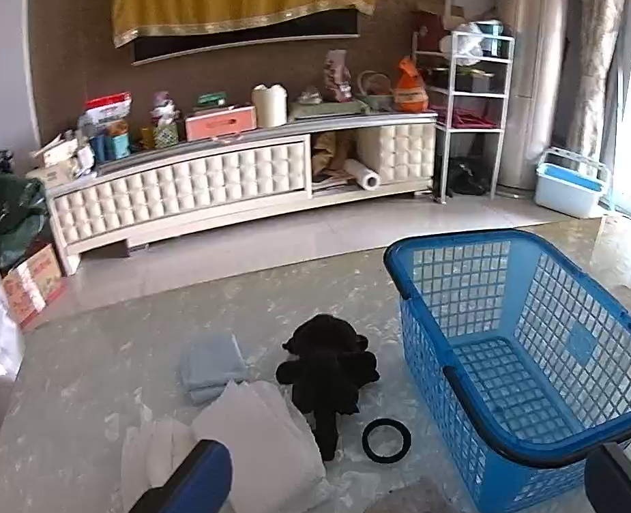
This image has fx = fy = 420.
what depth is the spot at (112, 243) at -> About 1.67 m
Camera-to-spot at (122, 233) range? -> About 1.55 m
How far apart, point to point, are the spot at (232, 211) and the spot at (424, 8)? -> About 1.28 m
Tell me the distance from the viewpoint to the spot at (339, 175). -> About 1.86 m
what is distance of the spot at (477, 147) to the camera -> About 1.93 m
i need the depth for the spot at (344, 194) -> About 1.76 m
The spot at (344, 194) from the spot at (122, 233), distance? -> About 0.93 m
